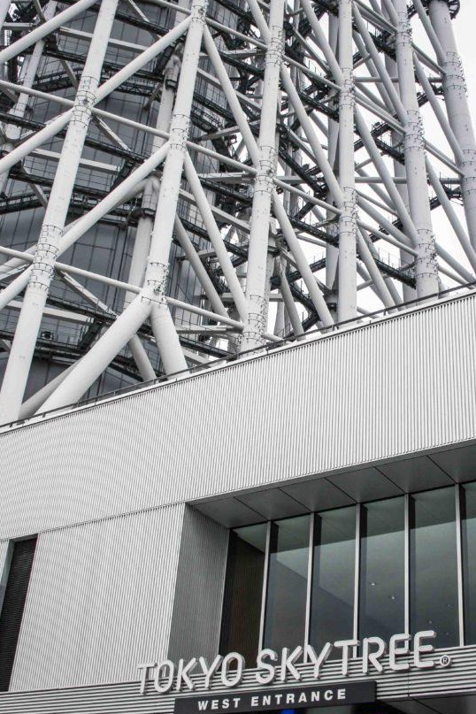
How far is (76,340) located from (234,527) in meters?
27.6

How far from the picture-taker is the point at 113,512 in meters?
26.3

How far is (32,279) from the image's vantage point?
37.0m

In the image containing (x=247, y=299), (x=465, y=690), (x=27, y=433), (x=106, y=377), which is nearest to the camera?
(x=465, y=690)

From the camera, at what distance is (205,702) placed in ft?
69.1

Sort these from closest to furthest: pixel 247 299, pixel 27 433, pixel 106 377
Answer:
1. pixel 27 433
2. pixel 247 299
3. pixel 106 377

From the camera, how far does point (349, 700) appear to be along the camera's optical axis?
19.1 meters

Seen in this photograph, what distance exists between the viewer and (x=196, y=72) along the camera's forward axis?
48.2 metres

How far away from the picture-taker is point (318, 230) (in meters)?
51.5

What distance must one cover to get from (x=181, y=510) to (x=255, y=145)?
24496 mm

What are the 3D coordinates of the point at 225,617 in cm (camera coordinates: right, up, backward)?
(-32, -647, -2485)

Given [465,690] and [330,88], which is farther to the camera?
[330,88]

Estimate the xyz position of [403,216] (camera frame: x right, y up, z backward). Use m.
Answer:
(8.72, 7.40, -52.37)

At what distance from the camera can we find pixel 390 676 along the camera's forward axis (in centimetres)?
1900

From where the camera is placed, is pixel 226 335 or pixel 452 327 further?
pixel 226 335

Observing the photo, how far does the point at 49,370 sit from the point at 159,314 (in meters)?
15.3

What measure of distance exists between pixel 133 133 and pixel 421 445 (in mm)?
40199

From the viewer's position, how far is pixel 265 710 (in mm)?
20232

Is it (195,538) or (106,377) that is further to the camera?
(106,377)

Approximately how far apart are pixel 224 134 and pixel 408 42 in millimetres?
12771

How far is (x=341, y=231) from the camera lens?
48194mm

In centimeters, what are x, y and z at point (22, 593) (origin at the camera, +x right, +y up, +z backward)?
(-585, -641, -2713)

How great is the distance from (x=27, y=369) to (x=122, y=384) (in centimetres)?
1669
